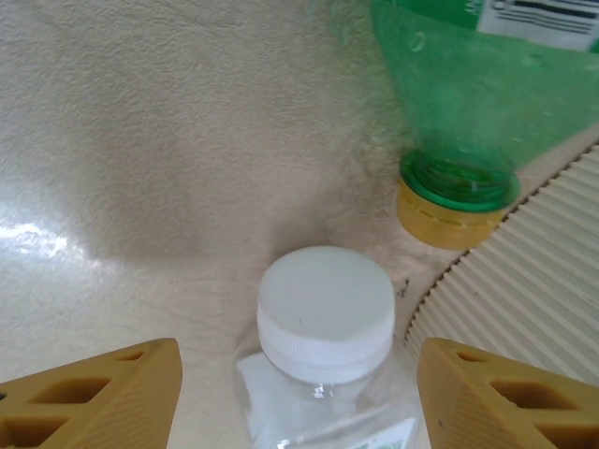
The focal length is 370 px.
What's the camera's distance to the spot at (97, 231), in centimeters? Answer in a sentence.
From the lens, the spot at (97, 231) is about 9.8 cm away.
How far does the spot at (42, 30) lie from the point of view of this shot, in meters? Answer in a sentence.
The spot at (42, 30) sits 0.073 m from the camera.
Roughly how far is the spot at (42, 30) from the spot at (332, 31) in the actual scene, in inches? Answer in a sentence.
The direct distance between the spot at (42, 30) and the spot at (332, 31) works out to 2.5 in.
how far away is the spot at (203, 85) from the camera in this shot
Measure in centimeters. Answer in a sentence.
The camera is separated from the spot at (203, 85) by 8.9 cm.
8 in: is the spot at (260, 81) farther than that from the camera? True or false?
False.
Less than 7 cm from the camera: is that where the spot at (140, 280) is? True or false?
False.
